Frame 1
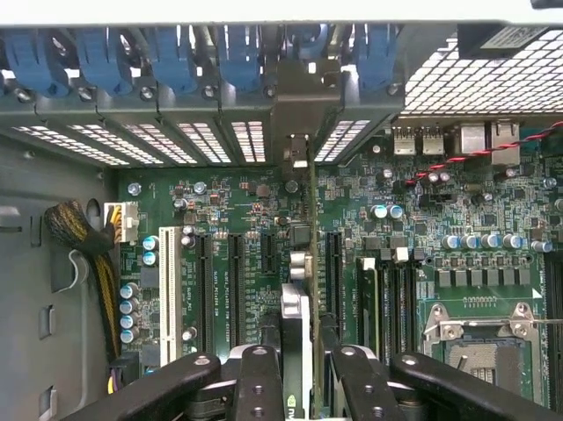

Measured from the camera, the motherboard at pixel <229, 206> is 22.1 cm away.
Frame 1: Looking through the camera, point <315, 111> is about 12.2 cm away.
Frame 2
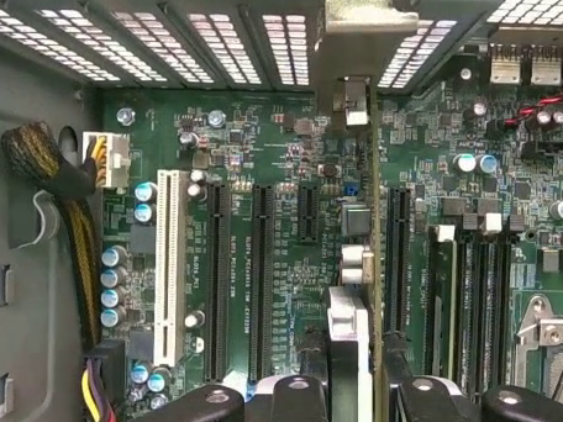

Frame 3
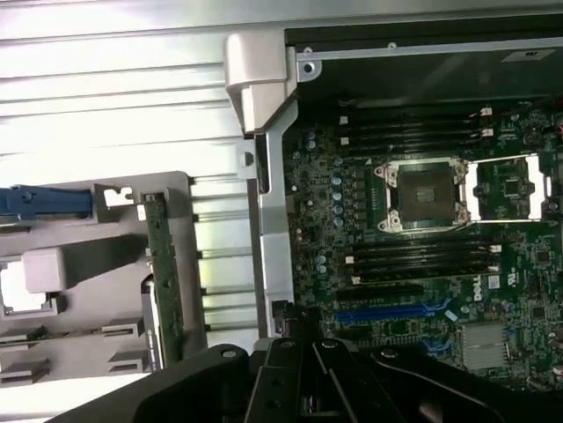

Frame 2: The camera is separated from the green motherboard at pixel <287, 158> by 22.4 cm.
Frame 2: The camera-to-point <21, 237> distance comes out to 18.1 cm.
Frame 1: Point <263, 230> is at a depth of 22.1 cm.
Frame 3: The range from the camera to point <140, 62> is 36.4 cm.
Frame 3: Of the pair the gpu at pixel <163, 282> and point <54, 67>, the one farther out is point <54, 67>.
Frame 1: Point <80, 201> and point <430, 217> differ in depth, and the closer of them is point <80, 201>.
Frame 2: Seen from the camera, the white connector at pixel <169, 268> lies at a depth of 21.6 cm.
